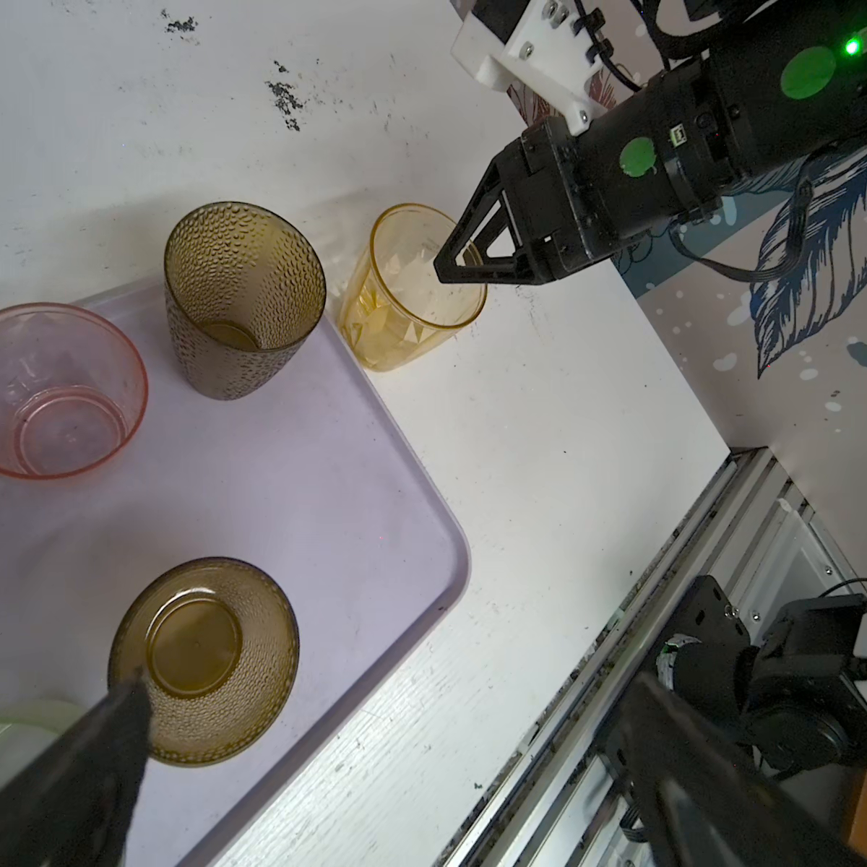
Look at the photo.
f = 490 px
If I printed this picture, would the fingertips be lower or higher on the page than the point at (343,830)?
higher
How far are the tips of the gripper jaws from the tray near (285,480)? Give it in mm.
231mm
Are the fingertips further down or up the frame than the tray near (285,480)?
down
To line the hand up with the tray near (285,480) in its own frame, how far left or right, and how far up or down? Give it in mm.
62mm to the left / 84mm down
